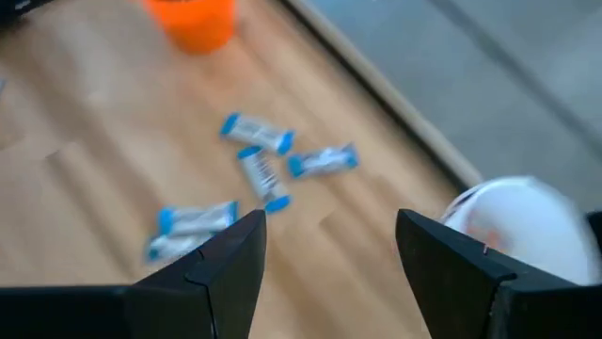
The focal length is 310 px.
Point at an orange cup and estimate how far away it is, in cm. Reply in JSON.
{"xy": [195, 22], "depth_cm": 39.1}
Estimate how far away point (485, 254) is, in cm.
7.0
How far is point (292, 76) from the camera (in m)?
0.471
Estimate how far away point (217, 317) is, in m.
0.062
